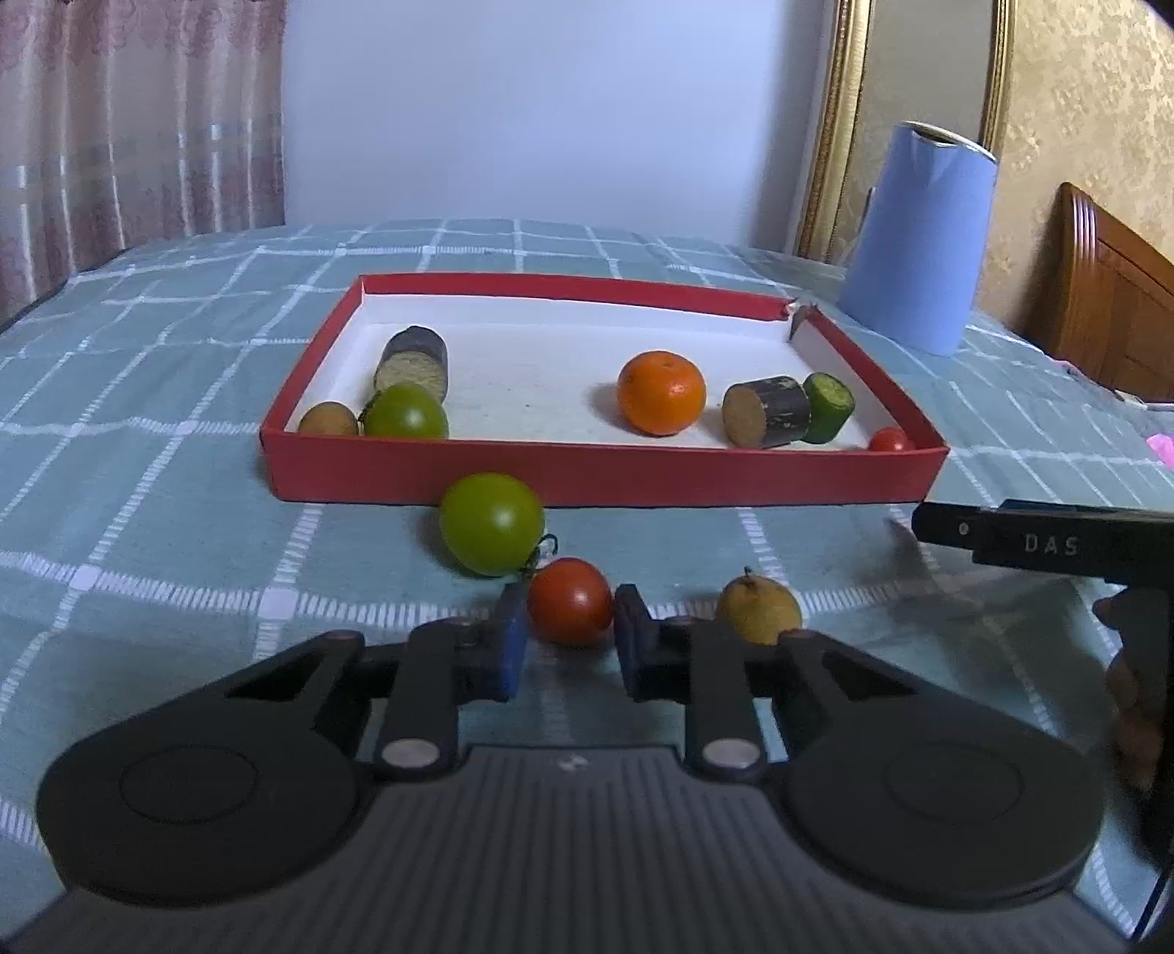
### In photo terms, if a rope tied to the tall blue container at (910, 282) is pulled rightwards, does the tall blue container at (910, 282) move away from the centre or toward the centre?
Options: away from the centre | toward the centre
away from the centre

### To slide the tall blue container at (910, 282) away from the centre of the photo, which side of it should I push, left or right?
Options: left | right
left

